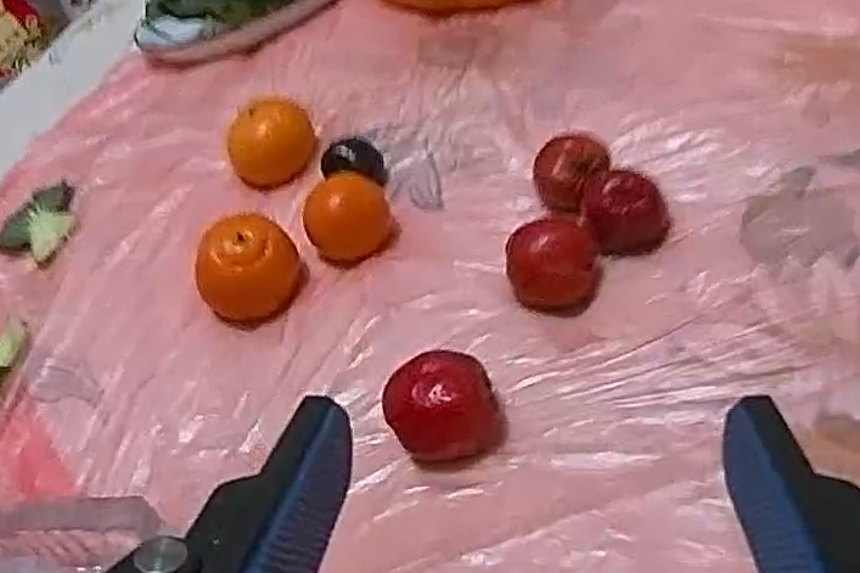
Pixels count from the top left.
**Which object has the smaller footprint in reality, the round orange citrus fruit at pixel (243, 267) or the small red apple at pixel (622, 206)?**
the small red apple

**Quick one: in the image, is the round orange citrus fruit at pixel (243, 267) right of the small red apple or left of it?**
left

